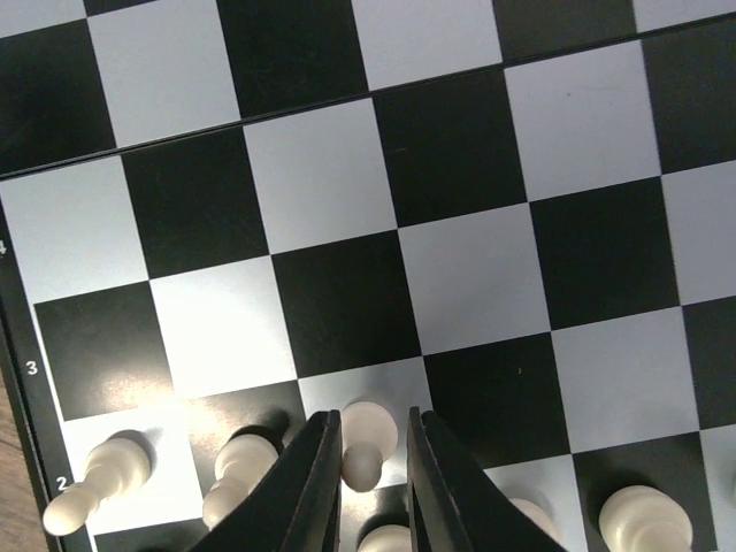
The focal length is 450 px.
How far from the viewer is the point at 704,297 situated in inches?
4.20

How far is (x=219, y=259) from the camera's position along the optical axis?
11.1 centimetres

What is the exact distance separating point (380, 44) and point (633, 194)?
0.070m

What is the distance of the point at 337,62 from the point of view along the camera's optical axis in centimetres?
10.6

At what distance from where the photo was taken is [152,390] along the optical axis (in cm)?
11.4

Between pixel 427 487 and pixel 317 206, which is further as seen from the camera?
pixel 317 206

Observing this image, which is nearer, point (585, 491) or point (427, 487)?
point (427, 487)

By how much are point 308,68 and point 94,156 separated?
0.057 m

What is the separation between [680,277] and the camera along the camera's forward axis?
0.107m

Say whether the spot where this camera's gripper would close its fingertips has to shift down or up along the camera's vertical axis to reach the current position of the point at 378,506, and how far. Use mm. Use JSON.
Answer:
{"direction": "down", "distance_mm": 25}

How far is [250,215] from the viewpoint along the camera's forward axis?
10.9cm

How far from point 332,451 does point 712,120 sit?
0.370 feet

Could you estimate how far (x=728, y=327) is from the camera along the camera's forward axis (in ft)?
0.351

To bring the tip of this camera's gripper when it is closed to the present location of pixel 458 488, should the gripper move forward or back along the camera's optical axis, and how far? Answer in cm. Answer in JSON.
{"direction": "back", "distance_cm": 3.4}

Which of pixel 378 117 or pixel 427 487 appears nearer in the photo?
pixel 427 487

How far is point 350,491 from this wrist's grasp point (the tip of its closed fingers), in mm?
28

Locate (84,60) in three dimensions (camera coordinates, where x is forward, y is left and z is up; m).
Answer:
(0.108, 0.069, 0.053)

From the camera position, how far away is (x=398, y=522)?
11.4 cm

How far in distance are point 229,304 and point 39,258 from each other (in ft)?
0.165

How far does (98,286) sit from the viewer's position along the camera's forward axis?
113 millimetres

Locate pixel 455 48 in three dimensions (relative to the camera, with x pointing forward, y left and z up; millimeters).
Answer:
(104, -21, 53)

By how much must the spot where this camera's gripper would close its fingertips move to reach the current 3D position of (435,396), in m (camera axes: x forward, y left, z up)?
(0.016, -0.016, 0.005)

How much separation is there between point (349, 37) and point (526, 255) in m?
0.067

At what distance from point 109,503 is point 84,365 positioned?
38 mm

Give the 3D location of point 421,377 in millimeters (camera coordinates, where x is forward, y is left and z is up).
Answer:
(111, -14, -25)
